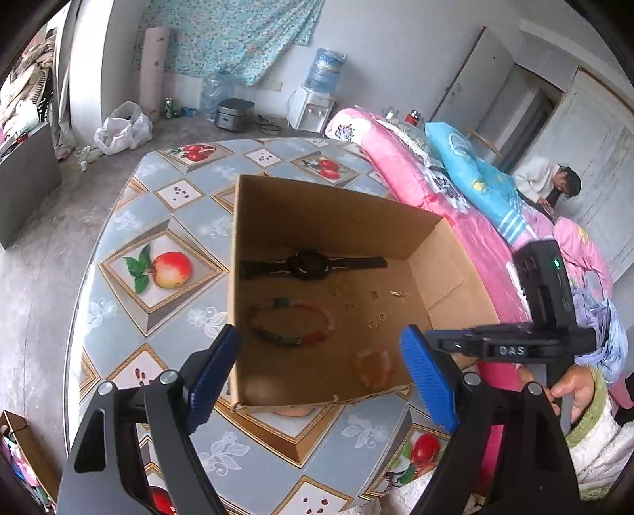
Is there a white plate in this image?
No.
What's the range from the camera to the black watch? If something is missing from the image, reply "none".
13 in.
